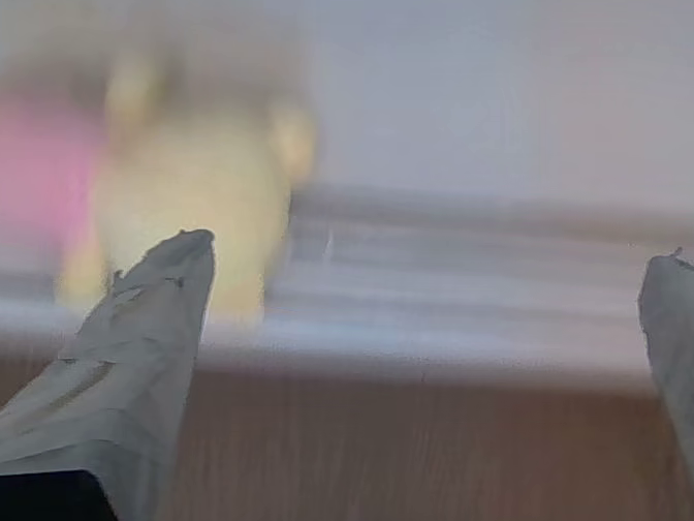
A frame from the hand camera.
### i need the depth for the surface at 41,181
Close to 369 mm.

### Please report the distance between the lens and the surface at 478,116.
462 mm or so.

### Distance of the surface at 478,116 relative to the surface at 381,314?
approx 152 mm

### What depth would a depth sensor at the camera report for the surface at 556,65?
Its depth is about 473 mm.

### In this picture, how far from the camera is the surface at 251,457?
472 mm or so.

